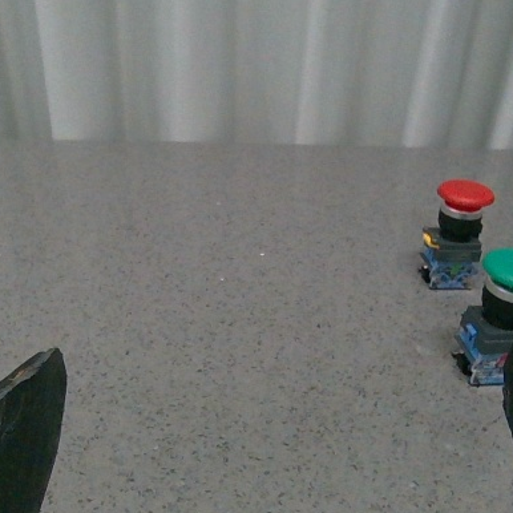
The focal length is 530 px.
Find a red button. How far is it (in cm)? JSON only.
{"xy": [468, 196], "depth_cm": 36.7}
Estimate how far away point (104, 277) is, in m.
0.41
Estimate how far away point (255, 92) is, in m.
0.68
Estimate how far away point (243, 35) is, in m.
0.65
